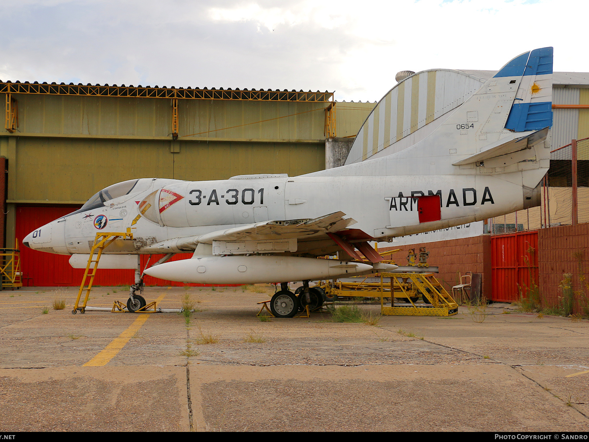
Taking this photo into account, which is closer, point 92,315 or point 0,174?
point 92,315

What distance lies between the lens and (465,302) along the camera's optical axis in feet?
52.5

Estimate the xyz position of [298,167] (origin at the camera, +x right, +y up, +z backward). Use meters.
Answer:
(0.23, 3.16, -28.68)

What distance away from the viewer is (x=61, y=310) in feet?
41.7

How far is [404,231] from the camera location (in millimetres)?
10935

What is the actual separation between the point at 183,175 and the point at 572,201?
20.9 meters

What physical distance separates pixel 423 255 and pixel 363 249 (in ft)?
10.1

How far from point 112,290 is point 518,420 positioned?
23.8 meters

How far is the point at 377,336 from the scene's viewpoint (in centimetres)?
741

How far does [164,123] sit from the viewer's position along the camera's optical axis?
28.1 meters

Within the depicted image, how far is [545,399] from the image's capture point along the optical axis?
3.86m

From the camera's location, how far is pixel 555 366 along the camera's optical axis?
4937 mm

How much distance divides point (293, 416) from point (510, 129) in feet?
30.7

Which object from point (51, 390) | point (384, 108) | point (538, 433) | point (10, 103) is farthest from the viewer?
point (10, 103)

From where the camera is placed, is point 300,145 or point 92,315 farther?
point 300,145

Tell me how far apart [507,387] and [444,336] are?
3.35 m

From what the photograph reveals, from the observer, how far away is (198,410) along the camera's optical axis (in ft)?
11.4

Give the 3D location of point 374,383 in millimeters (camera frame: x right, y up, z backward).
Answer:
(697, -1416, -4230)

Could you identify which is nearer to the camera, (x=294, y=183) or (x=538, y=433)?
(x=538, y=433)

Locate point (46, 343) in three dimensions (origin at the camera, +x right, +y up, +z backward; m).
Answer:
(-3.31, -1.64, -6.37)

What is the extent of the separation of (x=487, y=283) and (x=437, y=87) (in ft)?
23.9

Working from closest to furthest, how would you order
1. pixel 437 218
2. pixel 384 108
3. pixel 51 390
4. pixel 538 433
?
1. pixel 538 433
2. pixel 51 390
3. pixel 437 218
4. pixel 384 108

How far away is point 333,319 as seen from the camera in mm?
10112
